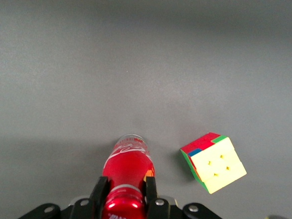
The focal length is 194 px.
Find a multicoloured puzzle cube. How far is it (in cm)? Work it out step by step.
Position in the image: (213, 161)
Endpoints: (200, 137), (227, 185)
Apparent span = √((227 - 200)² + (185 - 137)²) = 55 px
Real span ≈ 7.4 cm
Depth = focal length × real span / apparent span = 194 × 7.4 / 55 = 26.1 cm
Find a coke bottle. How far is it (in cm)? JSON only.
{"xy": [126, 181], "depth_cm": 14.1}
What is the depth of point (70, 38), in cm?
28.0
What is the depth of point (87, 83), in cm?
28.5
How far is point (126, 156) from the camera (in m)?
0.181
